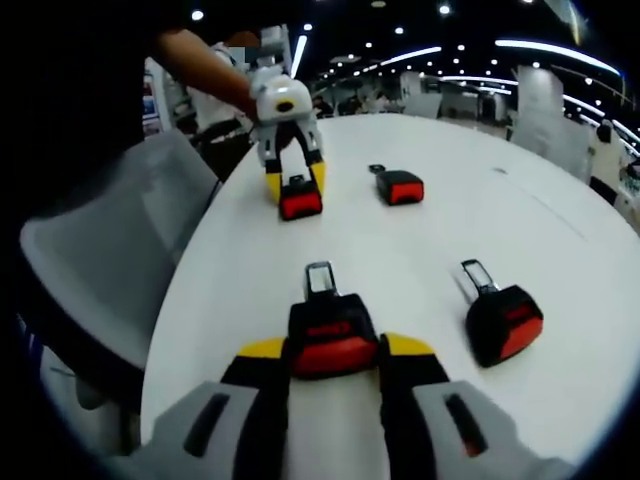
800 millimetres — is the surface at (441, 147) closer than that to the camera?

yes

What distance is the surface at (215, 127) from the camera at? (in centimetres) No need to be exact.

90 centimetres

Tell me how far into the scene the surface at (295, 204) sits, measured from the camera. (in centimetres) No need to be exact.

24 centimetres

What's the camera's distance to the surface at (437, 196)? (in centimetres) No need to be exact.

26 centimetres

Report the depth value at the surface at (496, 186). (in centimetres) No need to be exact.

27 centimetres

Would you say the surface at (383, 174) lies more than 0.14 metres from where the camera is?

yes

